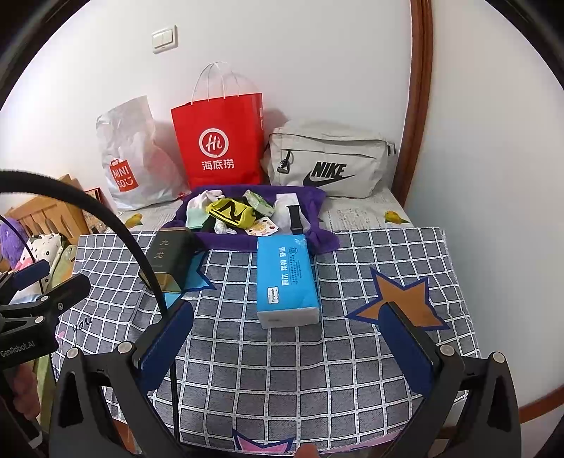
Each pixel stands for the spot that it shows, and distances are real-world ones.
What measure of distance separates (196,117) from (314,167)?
1.125ft

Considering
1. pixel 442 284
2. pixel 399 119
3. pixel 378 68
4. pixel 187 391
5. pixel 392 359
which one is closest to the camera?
pixel 187 391

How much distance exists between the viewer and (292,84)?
53.0cm

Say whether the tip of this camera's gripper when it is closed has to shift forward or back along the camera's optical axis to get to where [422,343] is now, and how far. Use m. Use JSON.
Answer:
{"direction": "back", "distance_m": 0.063}

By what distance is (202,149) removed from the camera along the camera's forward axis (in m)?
0.522

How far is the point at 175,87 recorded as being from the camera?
49.2 centimetres

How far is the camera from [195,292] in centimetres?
36.3

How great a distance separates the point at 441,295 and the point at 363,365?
0.720 feet

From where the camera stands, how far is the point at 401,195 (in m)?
0.751

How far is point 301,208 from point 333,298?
0.825 feet

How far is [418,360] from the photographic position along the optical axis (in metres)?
0.063

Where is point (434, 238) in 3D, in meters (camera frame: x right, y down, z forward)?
(0.349, -0.003, 0.426)

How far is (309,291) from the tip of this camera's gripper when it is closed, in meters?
0.180

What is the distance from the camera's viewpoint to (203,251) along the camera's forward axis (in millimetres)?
438

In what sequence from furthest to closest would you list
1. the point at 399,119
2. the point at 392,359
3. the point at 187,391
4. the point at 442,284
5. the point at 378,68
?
the point at 399,119
the point at 378,68
the point at 442,284
the point at 392,359
the point at 187,391

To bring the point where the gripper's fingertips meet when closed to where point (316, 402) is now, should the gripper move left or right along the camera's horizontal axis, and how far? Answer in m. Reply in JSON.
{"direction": "right", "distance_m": 0.038}

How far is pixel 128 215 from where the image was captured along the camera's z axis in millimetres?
541

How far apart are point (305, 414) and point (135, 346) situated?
252 mm

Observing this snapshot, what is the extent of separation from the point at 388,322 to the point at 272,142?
560 millimetres

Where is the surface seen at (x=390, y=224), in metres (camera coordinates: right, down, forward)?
(0.258, -0.037, 0.499)

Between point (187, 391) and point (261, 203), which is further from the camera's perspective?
point (261, 203)

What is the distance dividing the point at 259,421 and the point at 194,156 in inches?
24.32

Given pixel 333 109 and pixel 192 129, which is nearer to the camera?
pixel 192 129

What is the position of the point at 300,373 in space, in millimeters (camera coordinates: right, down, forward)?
(20, 189, 265)

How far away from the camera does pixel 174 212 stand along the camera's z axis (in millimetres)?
553

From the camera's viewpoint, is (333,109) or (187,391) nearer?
(187,391)

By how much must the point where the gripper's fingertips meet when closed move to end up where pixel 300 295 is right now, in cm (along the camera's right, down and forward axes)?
(1.8, 4.2, 16.9)
